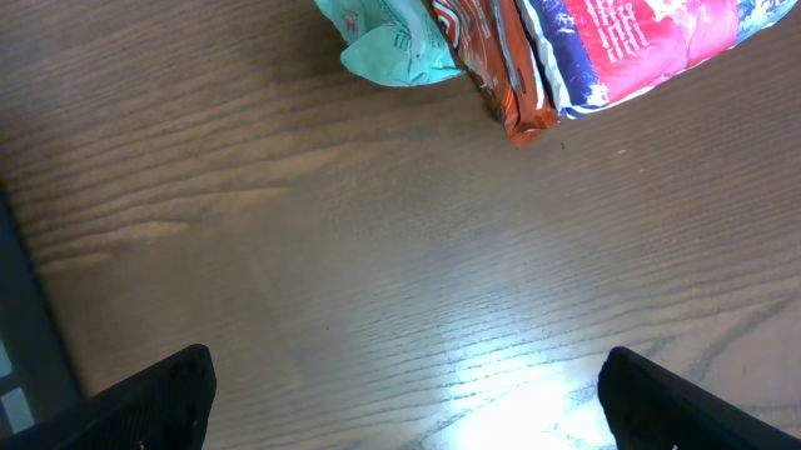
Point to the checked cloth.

can't see any checked cloth

